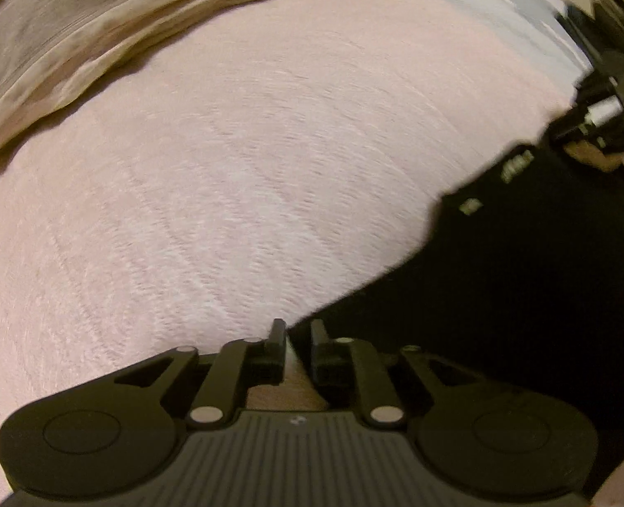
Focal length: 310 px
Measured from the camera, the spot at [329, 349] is 4.0 inches away.
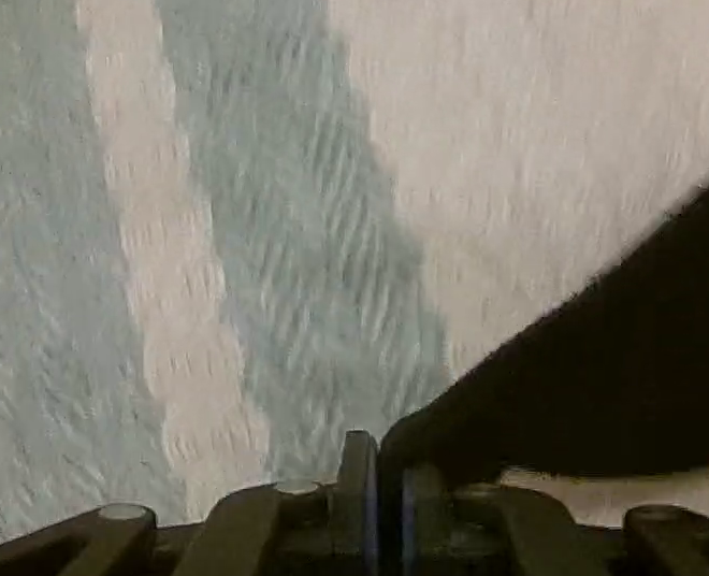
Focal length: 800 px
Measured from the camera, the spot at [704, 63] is 10.8 inches away.
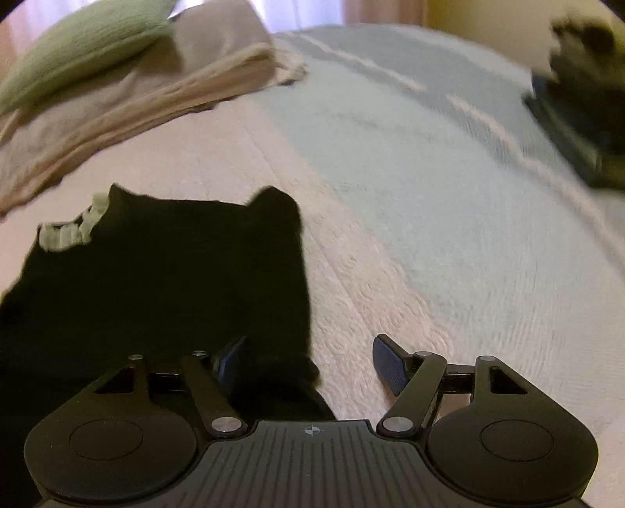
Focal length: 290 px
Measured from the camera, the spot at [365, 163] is 10.9 inches away.
